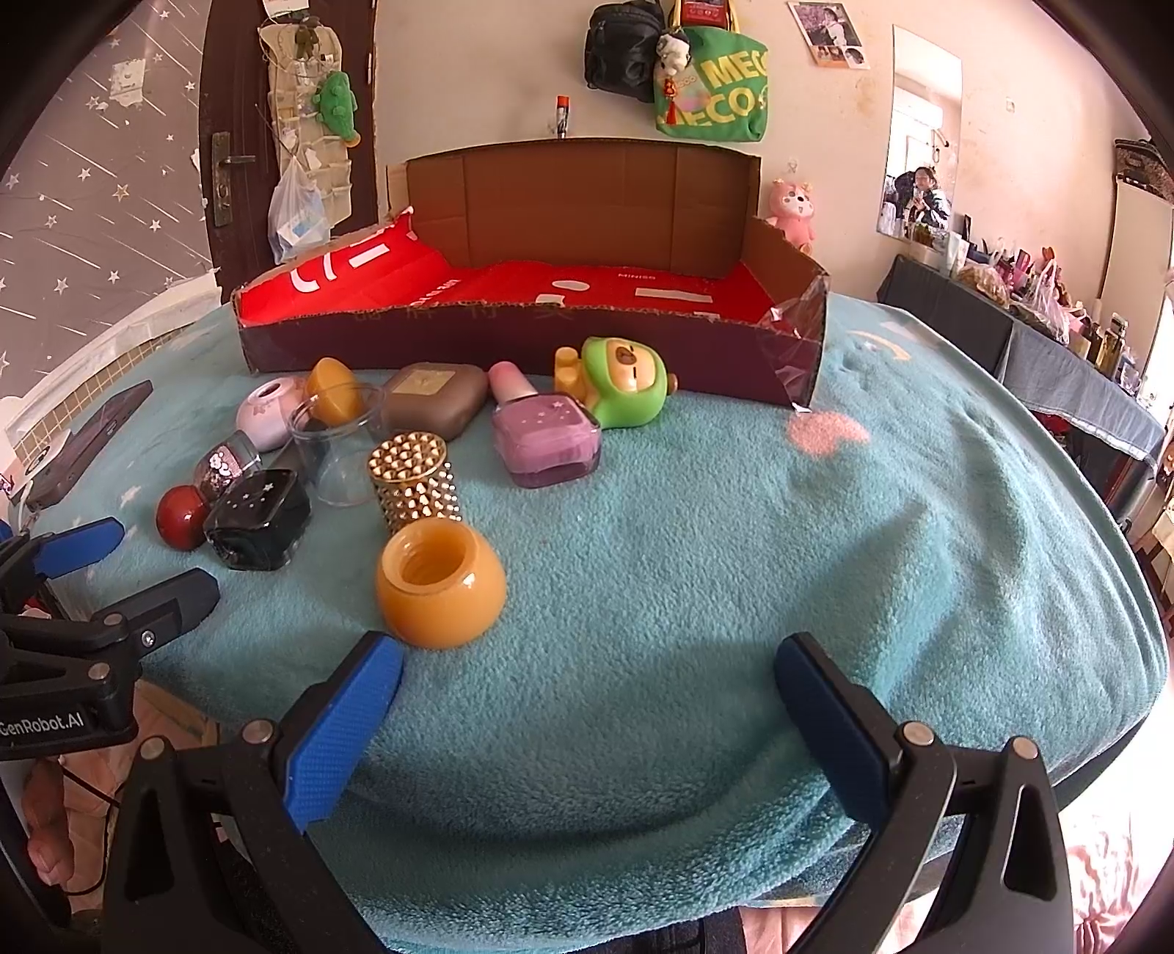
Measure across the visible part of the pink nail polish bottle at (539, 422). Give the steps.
Real span ≈ 3.7 cm
Edge pixels: (493, 427), (591, 417)
Span in pixels = √((591 - 493)² + (427 - 417)²) = 99 px
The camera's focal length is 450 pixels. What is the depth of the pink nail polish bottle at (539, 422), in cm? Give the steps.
Distance = focal length · real span / span in pixels = 450 · 3.7 / 99 = 16.8 cm
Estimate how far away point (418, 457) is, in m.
0.128
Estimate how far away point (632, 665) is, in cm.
10.8
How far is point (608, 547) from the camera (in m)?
0.141
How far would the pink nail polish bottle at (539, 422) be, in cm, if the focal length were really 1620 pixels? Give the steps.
Distance = focal length · real span / span in pixels = 1620 · 3.7 / 99 = 60.5 cm
